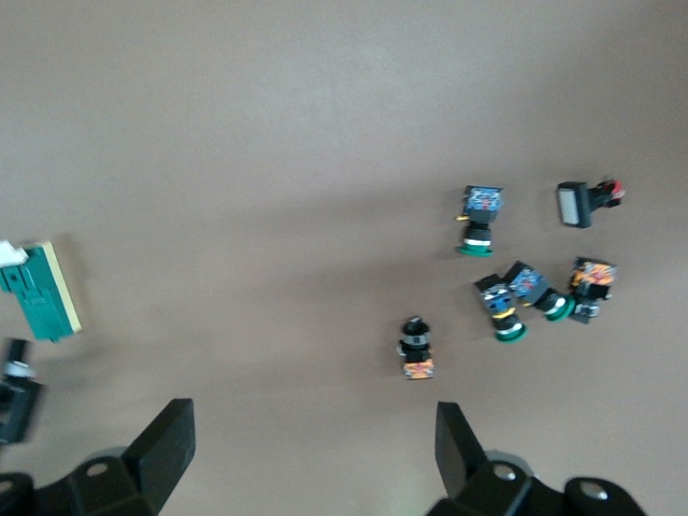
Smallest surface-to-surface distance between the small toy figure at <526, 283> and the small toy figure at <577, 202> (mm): 60
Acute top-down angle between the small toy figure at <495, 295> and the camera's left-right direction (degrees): 61
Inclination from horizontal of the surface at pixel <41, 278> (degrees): 83
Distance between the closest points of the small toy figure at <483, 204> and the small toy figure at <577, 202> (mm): 69
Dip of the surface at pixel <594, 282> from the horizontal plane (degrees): 11
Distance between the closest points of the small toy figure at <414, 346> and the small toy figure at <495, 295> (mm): 71
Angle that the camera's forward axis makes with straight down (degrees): 16
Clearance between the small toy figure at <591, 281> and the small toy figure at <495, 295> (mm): 54
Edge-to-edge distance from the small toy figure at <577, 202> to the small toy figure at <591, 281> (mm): 45
